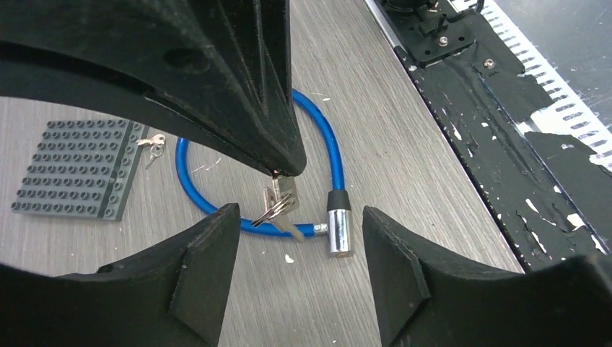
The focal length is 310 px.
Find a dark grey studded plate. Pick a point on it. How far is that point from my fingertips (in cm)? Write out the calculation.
Where the fingertips would meet: at (299, 212), depth: about 14.9 cm
Dark grey studded plate: at (81, 170), depth: about 37.6 cm
Ahead = object depth - fingertip depth = 37.6 - 14.9 = 22.7 cm
Right of the fingertips: about -27.0 cm
Down from the fingertips: about -2.3 cm
Distance = sqrt(ahead^2 + right^2 + down^2) = sqrt(22.7^2 + (-27.0)^2 + (-2.3)^2) = 35.3 cm
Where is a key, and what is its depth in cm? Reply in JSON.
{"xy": [156, 151], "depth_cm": 38.8}
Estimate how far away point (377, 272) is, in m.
0.118
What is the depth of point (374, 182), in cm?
31.7
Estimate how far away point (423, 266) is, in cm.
7.8
